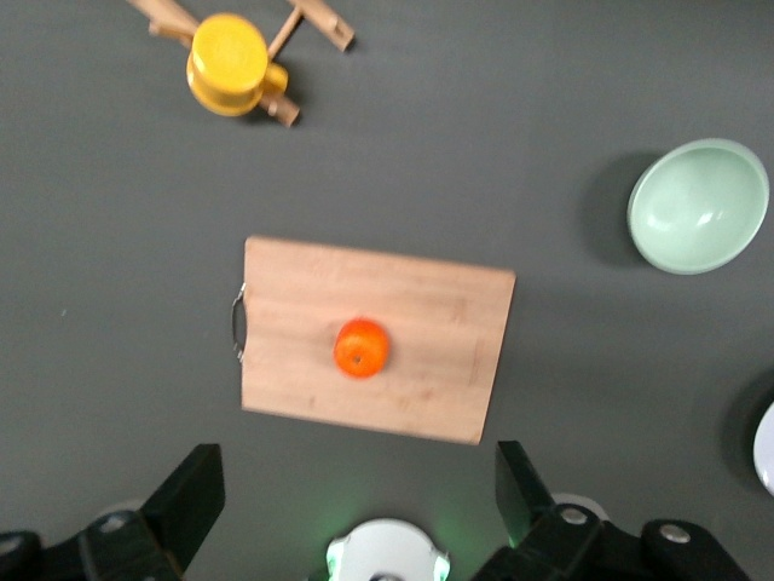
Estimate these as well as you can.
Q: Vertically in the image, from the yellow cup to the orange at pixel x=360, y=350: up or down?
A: Down.
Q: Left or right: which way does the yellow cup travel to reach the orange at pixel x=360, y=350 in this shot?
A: Right.
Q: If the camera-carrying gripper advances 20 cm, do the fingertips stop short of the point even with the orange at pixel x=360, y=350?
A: Yes.
